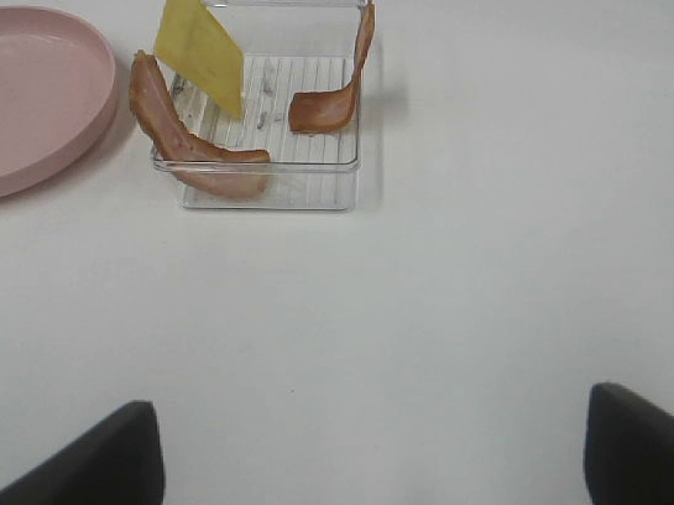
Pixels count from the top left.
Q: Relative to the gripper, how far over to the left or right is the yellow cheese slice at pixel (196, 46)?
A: Laterally, the yellow cheese slice at pixel (196, 46) lies away from the gripper tips by 115 millimeters to the left.
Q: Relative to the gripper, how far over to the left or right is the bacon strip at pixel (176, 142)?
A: Laterally, the bacon strip at pixel (176, 142) lies away from the gripper tips by 115 millimeters to the left.
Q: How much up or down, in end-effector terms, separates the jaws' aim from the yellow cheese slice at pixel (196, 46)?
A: In the wrist view, the vertical jog that puts the tool tip in line with the yellow cheese slice at pixel (196, 46) is 65 millimeters up.
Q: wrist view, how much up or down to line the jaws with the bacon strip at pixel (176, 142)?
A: From the hand camera's perspective, the bacon strip at pixel (176, 142) is offset from the gripper centerline by 8 millimeters up.
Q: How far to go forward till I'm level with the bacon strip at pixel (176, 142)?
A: Along where the gripper points, the separation between its tips and the bacon strip at pixel (176, 142) is 304 millimeters.
